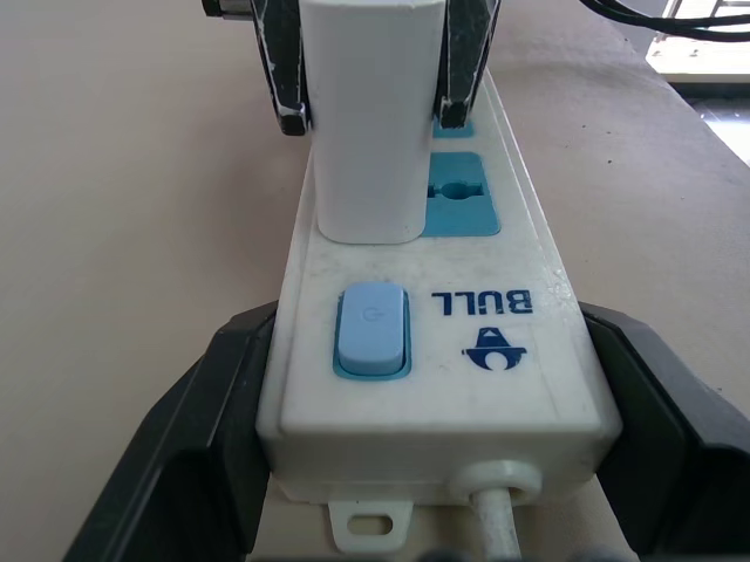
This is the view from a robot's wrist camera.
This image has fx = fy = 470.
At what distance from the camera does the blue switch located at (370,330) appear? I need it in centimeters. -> 8.1 cm
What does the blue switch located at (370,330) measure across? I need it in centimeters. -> 1.2 cm
